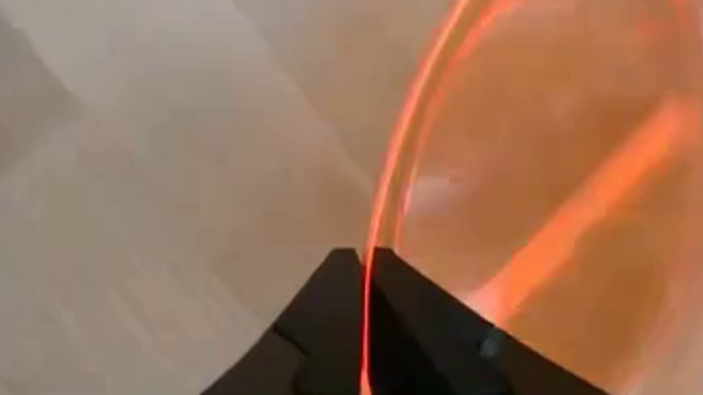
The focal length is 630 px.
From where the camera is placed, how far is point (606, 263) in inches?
7.64

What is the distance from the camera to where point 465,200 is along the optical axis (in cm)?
17.9

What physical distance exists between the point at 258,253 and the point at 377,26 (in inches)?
2.70

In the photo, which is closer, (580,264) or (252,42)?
(252,42)

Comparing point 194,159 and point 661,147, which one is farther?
point 661,147

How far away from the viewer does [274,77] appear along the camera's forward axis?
0.537 feet

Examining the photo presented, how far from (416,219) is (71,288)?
0.307 feet

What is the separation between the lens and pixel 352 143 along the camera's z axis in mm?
172

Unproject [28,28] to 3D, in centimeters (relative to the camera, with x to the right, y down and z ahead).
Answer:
(-7.9, -4.1, 14.6)

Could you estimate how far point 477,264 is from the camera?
7.17 inches

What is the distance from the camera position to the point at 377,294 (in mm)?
89

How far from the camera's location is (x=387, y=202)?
17.6cm

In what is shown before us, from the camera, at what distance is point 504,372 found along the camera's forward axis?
6.6cm

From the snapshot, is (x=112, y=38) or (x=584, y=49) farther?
(x=584, y=49)

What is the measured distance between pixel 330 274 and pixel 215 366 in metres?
0.093

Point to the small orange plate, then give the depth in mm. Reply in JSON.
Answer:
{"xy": [586, 120], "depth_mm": 183}

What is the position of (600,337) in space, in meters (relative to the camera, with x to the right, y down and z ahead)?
(0.074, 0.041, 0.198)

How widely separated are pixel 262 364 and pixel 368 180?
11.2cm
